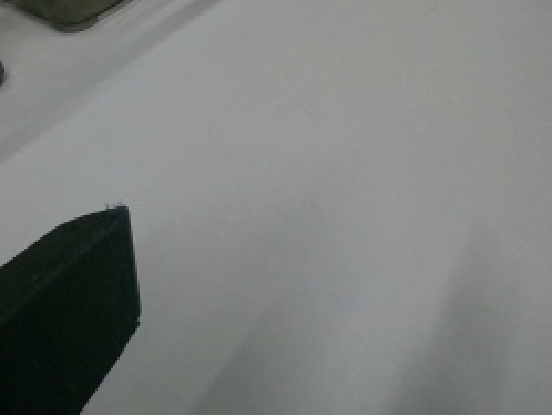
[INFO] range to the surface at (147, 247): 15.3 centimetres
[INFO] d(the surface at (78, 18), the surface at (109, 267)): 16.7 centimetres
[INFO] front-most of the surface at (420, 376), the surface at (522, 189): the surface at (420, 376)
[INFO] farther object (the surface at (109, 267) | the surface at (78, 18)): the surface at (78, 18)
[INFO] viewer distance to the surface at (74, 345): 7.0 centimetres
[INFO] the surface at (174, 58) depth: 20.5 centimetres
